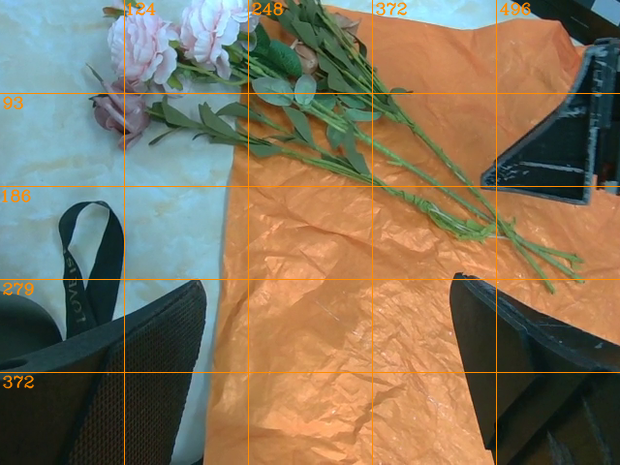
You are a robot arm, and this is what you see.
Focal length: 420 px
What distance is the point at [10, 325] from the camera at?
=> Somewhere near 271 mm.
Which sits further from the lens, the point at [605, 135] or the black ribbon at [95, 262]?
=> The black ribbon at [95, 262] is the farther one.
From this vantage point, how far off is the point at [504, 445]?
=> About 103 mm from the camera.
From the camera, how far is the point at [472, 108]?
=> Close to 427 mm.
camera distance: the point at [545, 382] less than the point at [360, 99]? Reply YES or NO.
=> YES
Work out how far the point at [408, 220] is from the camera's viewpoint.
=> I'd estimate 379 mm.
